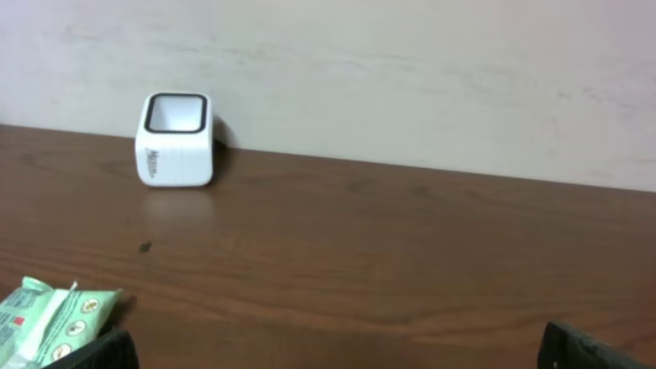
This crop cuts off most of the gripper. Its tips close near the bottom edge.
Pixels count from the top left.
Lining my fingers up with the pale green packet seen at x=47, y=320 takes a sideways move of 193 millimeters to the left.
Along the tool axis, the pale green packet seen at x=47, y=320 sits beyond the tool tip by 141 millimeters.
